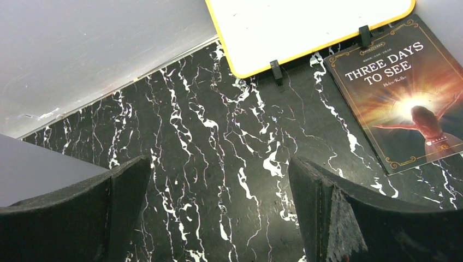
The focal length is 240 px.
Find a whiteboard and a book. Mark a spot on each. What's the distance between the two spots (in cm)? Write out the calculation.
Whiteboard: at (271, 30), depth ≈ 39.1 cm
Book: at (397, 76), depth ≈ 35.2 cm
Difference across the image ≈ 20.3 cm
Depth difference = 39.1 - 35.2 = 3.9 cm
Total distance = √(difference across the image² + depth difference²) = √(20.3² + 3.9²) = 20.7 cm
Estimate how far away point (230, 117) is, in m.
0.430
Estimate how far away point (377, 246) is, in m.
0.064
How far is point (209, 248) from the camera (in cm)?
37.0
